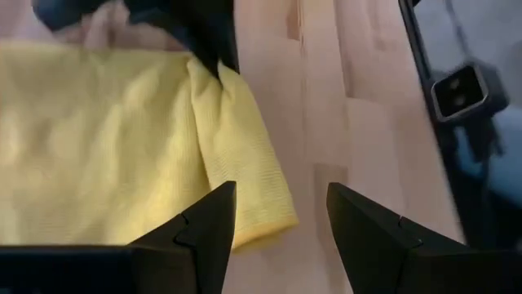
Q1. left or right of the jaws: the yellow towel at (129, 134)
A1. left

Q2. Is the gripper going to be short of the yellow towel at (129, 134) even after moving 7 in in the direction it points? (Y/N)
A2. N

